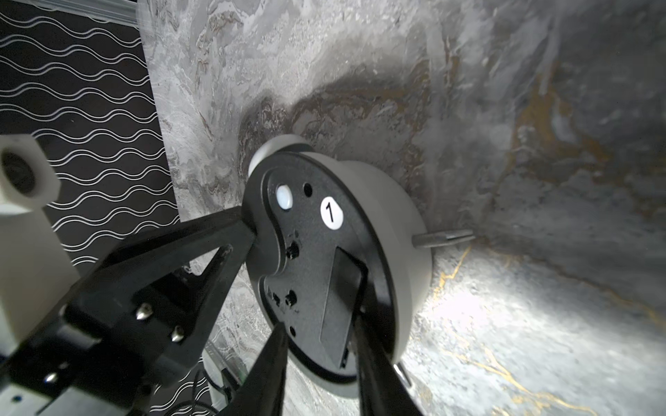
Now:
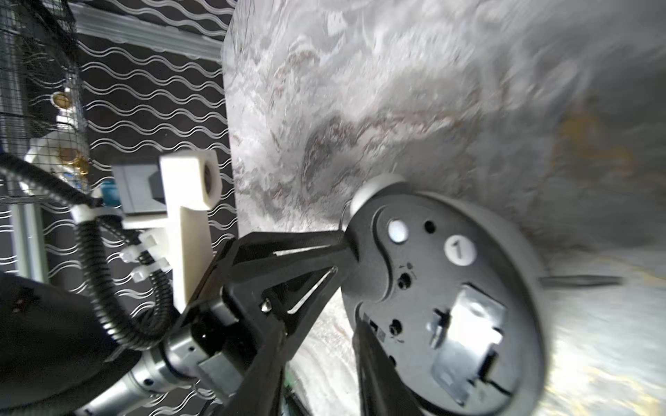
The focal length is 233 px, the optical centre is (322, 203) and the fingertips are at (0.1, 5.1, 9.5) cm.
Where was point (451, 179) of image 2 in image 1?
[397, 176]
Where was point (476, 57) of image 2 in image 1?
[421, 18]
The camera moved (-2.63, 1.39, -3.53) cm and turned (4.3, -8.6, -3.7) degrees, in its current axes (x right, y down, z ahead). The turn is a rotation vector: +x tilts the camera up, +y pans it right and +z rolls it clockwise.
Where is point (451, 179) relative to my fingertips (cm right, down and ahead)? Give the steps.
Same point in image 1: (397, 176)
Lens distortion: small
Without the rotation = (397, 176) rotated by (-4.3, 8.6, 3.7) degrees = (438, 199)
Parallax in y = 199 - 179 = 20 px
Pixels from centre = 199 - 203 = -4 px
Depth = (focal length * move down - pixels from centre * move ahead) / parallax = (233 * 1.39 - (-4) * (-3.53)) / 20 = (323.87 - 14.12) / 20 = 309.75 / 20 = 15.5 cm
Right of the camera = (x - centre x) * depth / focal length = (451 - 322) * 15.5 / 233 = 8.6 cm
Down from the camera = (y - centre y) * depth / focal length = (179 - 203) * 15.5 / 233 = -1.6 cm
Offset = (right, down, depth) - fingertips = (8.6, -1.6, 15.5) - (0.1, 5.1, 9.5) = (8.5, -6.7, 6.0) cm
Would the fingertips close on that exact spot? no
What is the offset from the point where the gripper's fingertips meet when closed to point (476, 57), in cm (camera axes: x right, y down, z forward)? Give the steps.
Same point in image 1: (421, 18)
Lens distortion: small
Without the rotation = (421, 18) rotated by (-4.3, 8.6, 3.7) degrees = (470, 39)
Parallax in y = 39 - 57 = -18 px
Pixels from centre = 39 - 203 = -164 px
Depth = (focal length * move down - pixels from centre * move ahead) / parallax = (233 * 1.39 - (-164) * (-3.53)) / (-18) = (323.87 - 578.92) / (-18) = -255.05 / (-18) = 14.2 cm
Right of the camera ≈ 9.4 cm
Down from the camera ≈ -8.4 cm
Offset = (right, down, depth) - fingertips = (9.4, -8.4, 14.2) - (0.1, 5.1, 9.5) = (9.3, -13.5, 4.7) cm
Would the fingertips close on that exact spot? no
